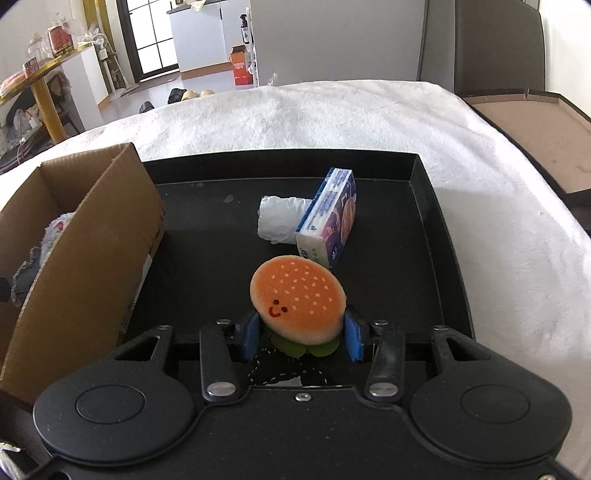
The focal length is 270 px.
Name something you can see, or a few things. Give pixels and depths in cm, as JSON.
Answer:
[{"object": "burger plush", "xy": [297, 299], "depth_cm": 11.0}, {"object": "black tray", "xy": [436, 236], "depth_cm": 18.2}]

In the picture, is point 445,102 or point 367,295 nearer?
point 367,295

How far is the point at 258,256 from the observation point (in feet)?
0.642

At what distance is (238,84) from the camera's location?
5.270ft

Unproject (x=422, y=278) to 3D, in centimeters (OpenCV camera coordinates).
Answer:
(8.3, 2.5, 17.6)

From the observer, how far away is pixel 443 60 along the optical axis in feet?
3.076

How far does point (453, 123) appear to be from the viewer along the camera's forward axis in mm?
327

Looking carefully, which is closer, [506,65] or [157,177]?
[157,177]

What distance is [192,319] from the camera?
0.540 feet

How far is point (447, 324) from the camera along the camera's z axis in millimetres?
151

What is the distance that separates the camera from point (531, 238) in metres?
0.189

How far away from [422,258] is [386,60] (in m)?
1.354

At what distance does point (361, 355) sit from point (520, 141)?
1.517ft

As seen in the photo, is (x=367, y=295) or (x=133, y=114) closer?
(x=367, y=295)

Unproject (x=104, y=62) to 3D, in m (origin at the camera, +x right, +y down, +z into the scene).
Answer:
(-1.874, -1.709, 1.648)

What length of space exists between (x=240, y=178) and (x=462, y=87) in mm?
522

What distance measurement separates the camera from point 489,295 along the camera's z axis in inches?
6.32

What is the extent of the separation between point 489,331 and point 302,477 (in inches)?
6.54
